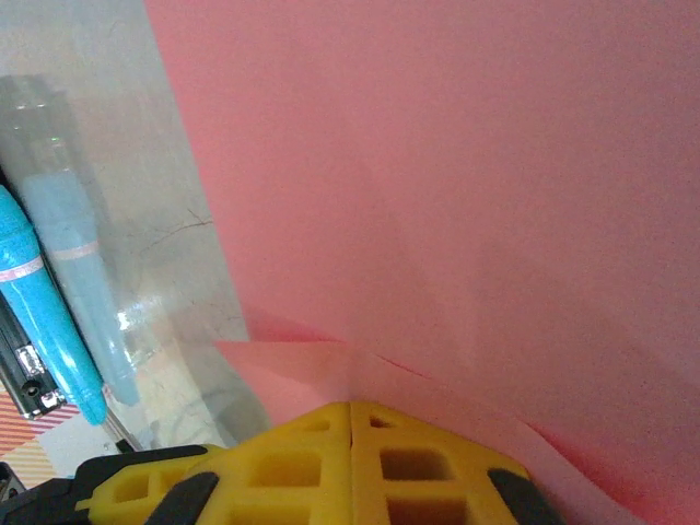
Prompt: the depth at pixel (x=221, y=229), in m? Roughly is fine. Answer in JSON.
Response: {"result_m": 0.11}

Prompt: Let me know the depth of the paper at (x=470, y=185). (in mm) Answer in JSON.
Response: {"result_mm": 54}

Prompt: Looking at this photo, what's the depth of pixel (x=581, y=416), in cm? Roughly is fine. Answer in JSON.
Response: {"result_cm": 5}

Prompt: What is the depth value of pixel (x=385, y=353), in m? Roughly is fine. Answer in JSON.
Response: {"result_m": 0.08}

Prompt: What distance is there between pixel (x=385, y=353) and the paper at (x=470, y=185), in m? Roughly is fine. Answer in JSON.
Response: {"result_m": 0.04}

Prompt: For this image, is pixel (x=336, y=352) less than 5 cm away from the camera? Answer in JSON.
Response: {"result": false}

